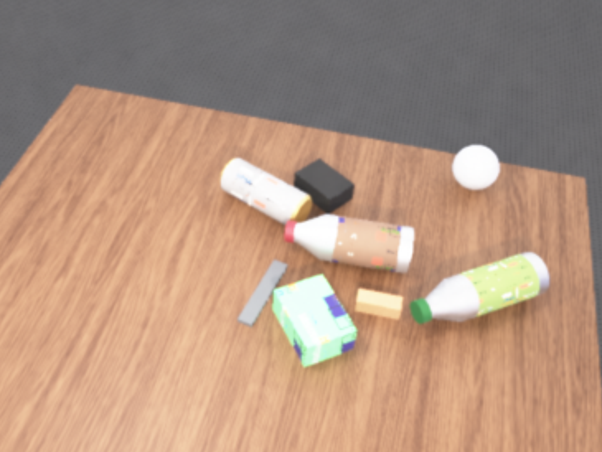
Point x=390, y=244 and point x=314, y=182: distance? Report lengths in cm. 16.9
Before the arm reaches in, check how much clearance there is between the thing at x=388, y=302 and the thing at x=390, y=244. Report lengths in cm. 4.0
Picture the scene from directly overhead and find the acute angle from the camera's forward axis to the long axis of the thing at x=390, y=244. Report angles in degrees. 86
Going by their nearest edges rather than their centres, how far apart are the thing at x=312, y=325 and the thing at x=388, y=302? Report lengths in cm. 3.0
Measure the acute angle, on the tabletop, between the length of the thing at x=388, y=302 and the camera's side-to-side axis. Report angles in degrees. 10
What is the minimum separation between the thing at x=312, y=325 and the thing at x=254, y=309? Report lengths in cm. 1.2
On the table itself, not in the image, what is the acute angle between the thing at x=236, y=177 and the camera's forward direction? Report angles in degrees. 59
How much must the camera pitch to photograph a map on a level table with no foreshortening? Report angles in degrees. 43
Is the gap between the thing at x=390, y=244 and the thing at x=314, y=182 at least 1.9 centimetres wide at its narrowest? yes
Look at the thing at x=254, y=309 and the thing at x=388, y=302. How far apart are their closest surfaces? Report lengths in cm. 10.3
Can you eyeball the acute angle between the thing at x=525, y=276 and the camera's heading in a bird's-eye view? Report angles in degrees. 61
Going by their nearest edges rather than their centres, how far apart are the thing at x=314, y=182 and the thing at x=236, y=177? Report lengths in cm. 2.0
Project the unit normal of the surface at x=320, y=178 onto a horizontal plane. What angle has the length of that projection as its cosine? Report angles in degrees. 89
